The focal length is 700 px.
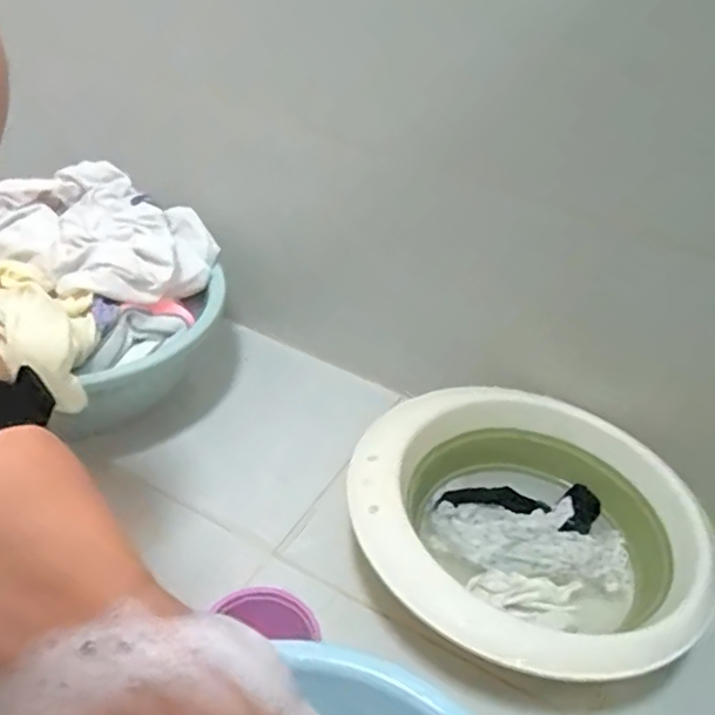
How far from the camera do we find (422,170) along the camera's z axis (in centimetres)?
67.6

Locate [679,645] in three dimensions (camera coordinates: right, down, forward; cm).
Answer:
(23.5, 21.0, 51.0)

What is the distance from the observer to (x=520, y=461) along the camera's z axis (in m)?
0.718

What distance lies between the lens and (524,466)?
71.8 cm

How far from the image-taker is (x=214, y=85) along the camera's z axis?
0.762 m

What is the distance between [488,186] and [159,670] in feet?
1.713

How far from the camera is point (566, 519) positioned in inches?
25.31

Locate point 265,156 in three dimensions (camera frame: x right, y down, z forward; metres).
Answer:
(-0.102, -0.223, 0.792)

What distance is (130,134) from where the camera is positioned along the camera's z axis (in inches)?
33.77

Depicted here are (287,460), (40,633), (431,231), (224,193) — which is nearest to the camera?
(40,633)

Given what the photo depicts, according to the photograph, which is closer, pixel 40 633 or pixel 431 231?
pixel 40 633

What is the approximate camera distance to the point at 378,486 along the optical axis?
595mm

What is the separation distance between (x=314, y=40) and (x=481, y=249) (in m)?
0.251

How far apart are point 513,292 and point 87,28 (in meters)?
0.553

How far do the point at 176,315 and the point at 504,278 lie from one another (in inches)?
13.32

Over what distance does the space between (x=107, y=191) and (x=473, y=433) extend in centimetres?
46.4

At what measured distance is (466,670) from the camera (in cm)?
59.0

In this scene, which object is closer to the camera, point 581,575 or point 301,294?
point 581,575

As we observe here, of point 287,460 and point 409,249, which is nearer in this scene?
point 409,249

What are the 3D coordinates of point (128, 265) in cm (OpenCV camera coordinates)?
(-22.4, -9.0, 68.7)

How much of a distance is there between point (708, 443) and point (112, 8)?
793 millimetres

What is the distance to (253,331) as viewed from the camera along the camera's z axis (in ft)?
2.988

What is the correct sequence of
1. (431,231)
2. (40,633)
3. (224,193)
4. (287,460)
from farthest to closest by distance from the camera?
(287,460)
(224,193)
(431,231)
(40,633)
